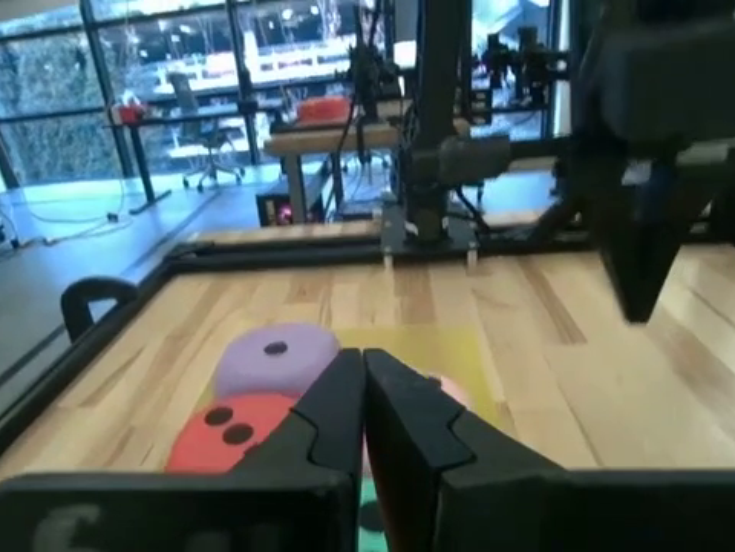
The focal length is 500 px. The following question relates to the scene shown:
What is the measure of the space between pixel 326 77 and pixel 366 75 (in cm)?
248.8

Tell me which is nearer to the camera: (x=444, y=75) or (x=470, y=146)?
(x=470, y=146)

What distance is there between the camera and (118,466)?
0.353 meters

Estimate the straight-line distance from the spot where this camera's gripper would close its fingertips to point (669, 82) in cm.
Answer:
15.0

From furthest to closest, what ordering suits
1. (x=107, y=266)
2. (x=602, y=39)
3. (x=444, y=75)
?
(x=107, y=266)
(x=444, y=75)
(x=602, y=39)

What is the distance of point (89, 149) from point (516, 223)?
16.041 ft

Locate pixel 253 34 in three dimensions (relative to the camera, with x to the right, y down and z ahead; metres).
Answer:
(-0.933, -1.968, 3.981)

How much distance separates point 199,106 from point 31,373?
2.891 metres

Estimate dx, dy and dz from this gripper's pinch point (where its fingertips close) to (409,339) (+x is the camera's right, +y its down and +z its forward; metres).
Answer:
(0.040, 0.041, 0.375)

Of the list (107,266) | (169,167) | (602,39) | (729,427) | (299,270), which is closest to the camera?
(602,39)

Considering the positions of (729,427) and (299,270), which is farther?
(299,270)

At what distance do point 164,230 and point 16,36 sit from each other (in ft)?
8.003

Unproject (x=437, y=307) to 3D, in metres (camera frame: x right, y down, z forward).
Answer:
(0.074, 0.034, 0.549)

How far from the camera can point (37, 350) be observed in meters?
2.189

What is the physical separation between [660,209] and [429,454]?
21.9 centimetres

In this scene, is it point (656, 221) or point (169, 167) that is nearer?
point (656, 221)

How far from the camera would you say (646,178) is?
0.243 metres

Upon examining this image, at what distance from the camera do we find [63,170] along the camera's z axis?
4605mm

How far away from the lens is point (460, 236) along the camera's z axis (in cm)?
67.5

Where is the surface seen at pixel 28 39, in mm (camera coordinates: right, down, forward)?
(-3009, -2106, 4127)

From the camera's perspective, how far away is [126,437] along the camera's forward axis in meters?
0.384

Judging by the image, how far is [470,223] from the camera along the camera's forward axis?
710 mm

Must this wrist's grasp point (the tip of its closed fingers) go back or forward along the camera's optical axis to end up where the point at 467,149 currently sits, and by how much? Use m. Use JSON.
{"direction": "forward", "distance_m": 0.131}

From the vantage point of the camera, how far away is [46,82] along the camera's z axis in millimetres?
4256

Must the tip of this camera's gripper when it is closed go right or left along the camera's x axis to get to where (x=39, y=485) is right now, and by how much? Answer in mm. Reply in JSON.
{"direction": "left", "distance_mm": 23}

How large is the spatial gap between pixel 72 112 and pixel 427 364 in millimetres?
5078

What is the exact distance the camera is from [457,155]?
0.243 meters
